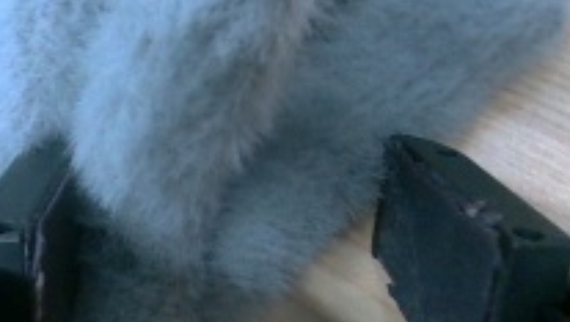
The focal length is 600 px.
Report the depth value at the fur located at [199, 31]. Report lengths in cm.
Answer: 7.6
what depth is the spot at [546, 155] at
Report lengths in cm.
Answer: 11.6
Measure the straight-line distance from the spot at [364, 257] to the fur located at [199, 31]. Report lengths in cm.
Answer: 4.8
